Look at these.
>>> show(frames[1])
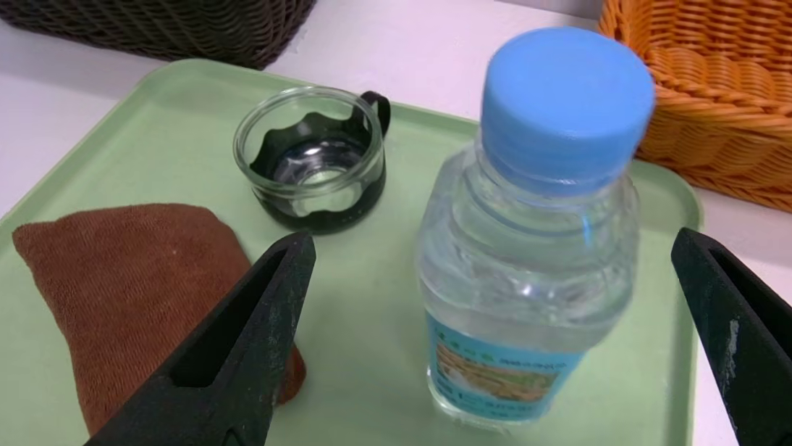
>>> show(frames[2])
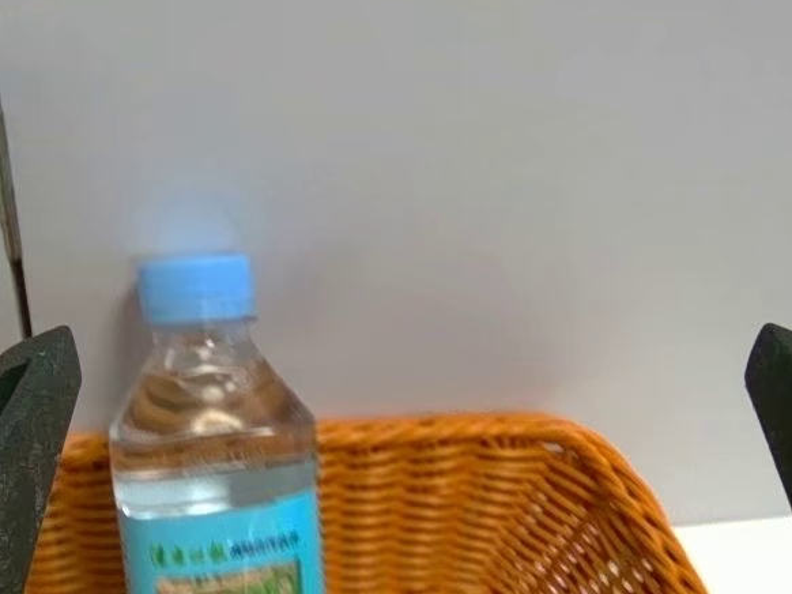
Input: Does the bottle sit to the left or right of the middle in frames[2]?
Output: left
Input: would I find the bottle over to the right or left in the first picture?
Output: right
